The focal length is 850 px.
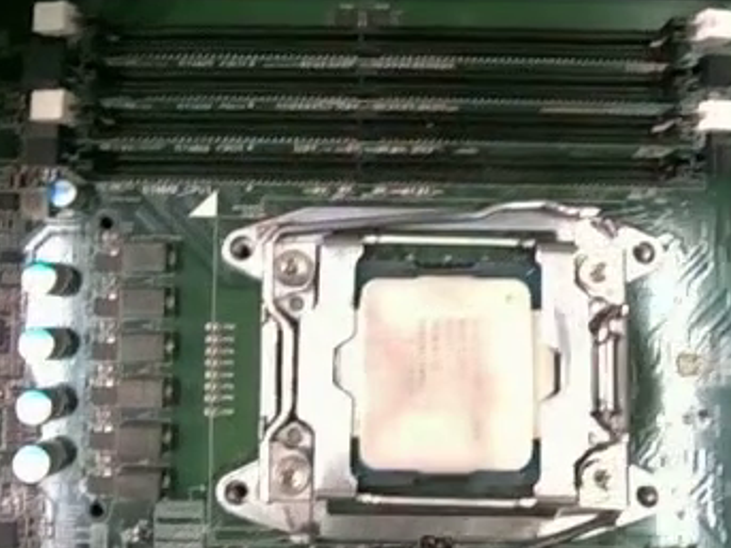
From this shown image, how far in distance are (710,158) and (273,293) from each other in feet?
0.331

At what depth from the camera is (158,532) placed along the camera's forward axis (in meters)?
0.193

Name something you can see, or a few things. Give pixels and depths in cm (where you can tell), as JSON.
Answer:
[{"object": "thin wire lever", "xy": [425, 220]}, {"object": "cpu cover", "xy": [288, 374], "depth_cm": 19.1}]

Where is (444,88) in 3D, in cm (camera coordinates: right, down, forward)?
(1.8, -4.4, 19.8)

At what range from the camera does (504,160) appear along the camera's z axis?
198 mm

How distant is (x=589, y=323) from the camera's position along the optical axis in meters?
0.192

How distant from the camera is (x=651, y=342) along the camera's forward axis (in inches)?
7.79

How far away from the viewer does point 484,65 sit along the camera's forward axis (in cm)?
20.0

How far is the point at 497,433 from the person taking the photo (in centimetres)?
18.8

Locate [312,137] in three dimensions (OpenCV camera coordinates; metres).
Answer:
(-0.013, -0.032, 0.199)

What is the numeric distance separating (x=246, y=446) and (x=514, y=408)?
6.1 centimetres

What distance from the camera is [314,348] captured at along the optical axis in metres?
0.191

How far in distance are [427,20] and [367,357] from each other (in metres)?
0.081

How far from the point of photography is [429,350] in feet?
0.621

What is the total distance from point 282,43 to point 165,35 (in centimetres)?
2.8
